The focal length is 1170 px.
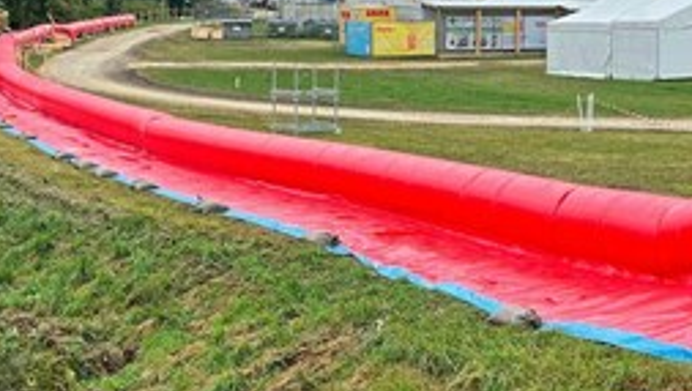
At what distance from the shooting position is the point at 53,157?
18763mm

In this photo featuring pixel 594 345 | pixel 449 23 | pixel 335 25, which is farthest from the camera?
pixel 335 25

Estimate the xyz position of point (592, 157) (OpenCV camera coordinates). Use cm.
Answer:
(354, -55, 1675)

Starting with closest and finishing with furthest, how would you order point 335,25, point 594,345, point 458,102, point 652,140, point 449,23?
point 594,345 < point 652,140 < point 458,102 < point 449,23 < point 335,25

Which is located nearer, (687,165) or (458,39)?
(687,165)

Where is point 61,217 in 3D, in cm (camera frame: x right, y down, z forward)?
(-344, 25, 1436)

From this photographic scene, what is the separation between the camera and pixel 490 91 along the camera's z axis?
31.3 meters

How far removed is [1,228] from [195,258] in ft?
14.7

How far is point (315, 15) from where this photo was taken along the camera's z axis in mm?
65978

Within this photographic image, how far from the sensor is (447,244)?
10552mm

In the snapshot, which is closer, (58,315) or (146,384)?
(146,384)

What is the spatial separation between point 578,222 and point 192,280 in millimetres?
3773

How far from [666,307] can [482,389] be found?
63.7 inches

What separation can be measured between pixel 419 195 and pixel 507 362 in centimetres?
418

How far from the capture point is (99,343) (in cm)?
1065

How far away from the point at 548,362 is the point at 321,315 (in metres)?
2.48

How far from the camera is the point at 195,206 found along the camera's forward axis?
13.7 metres

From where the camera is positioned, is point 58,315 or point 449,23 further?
point 449,23

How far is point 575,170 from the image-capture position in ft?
49.5

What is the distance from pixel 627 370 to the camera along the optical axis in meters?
6.72

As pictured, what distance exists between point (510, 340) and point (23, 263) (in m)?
7.47

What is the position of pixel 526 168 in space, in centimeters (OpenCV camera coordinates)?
(240, -37, 1550)

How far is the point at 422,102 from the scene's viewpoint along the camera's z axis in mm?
27688
